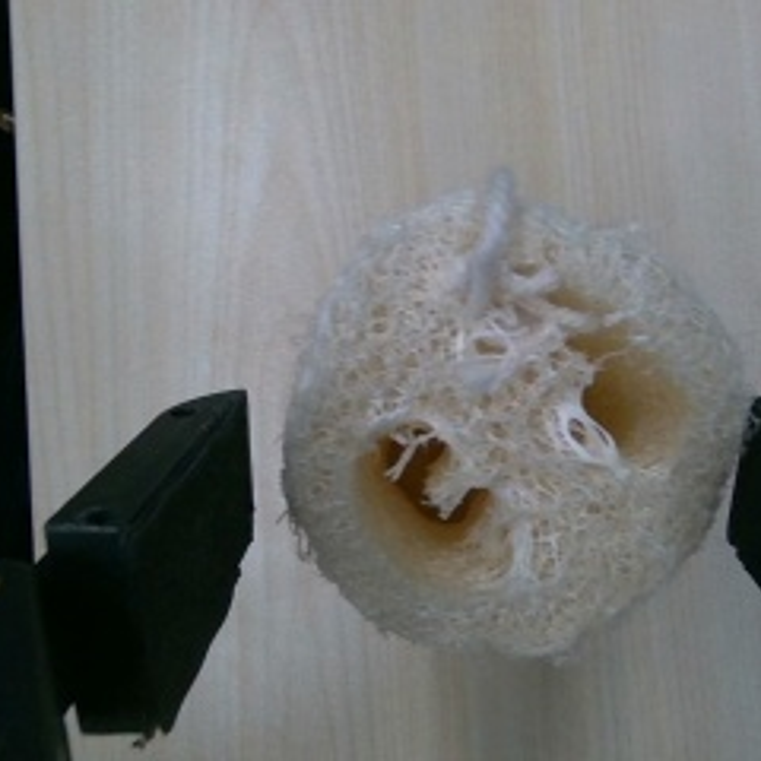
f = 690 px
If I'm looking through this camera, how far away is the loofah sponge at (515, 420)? About 8.9 cm
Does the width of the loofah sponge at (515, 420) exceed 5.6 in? No
